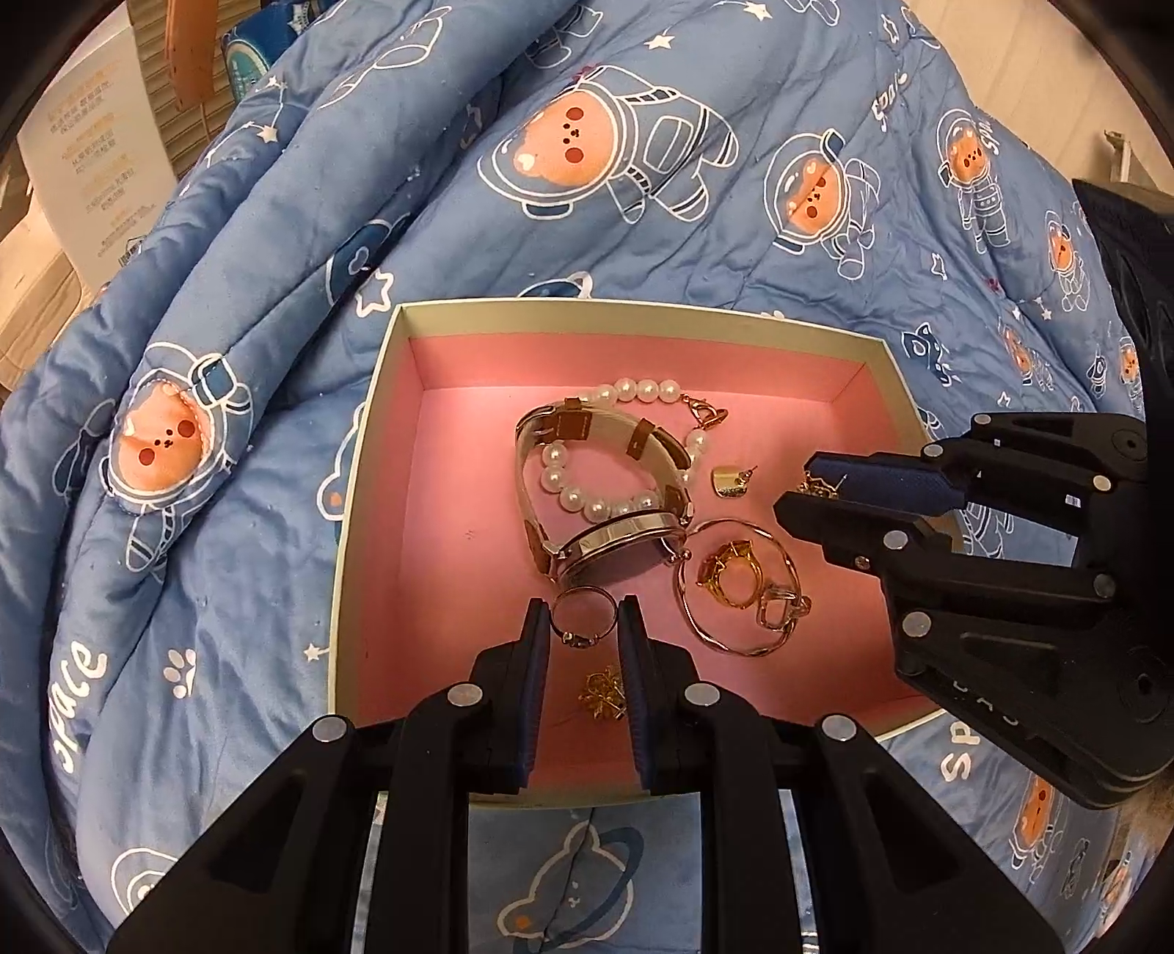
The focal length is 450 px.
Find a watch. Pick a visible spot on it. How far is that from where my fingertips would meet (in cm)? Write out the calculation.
Where the fingertips would meet: at (584, 611), depth ≈ 13.1 cm
Watch: at (585, 422), depth ≈ 15.5 cm
Ahead = object depth − fingertip depth = 15.5 − 13.1 = 2.4 cm
Right of the fingertips ≈ 0.0 cm
Down from the fingertips ≈ -6.0 cm
Total distance = √(ahead² + right² + down²) = √(2.4² + 0.0² + (-6.0)²) = 6.5 cm
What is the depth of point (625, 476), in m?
0.17
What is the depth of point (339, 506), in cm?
14.9
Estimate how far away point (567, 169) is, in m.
0.14
